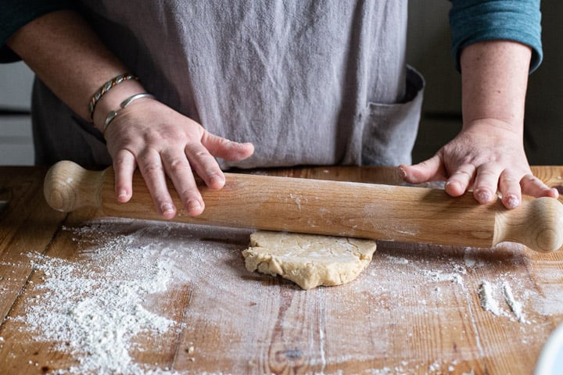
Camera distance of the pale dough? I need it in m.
Close to 0.750m.
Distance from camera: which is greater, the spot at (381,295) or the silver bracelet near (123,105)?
The silver bracelet near (123,105) lies farther out.
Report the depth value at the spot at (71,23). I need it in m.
Looks like 0.868m.
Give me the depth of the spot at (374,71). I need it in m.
Roughly 0.912m from the viewpoint.
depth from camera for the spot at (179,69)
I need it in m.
About 0.843m.
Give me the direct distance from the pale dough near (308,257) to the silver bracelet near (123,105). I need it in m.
That's roughly 0.241m.
